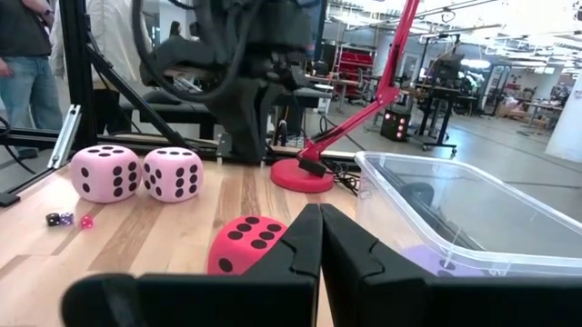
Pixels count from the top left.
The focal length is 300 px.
Input: What's the camera depth reading for the point at <498, 77>?
A: 542.0 cm B: 1114.9 cm C: 2293.5 cm D: 4718.0 cm
Output: A
Input: i need the depth for the point at <393, 63>
A: 109.7 cm B: 62.4 cm C: 193.1 cm
Output: B
Input: am i right that the point at <521, 41> is further from camera than the point at <339, 172>
A: Yes B: No
Output: A
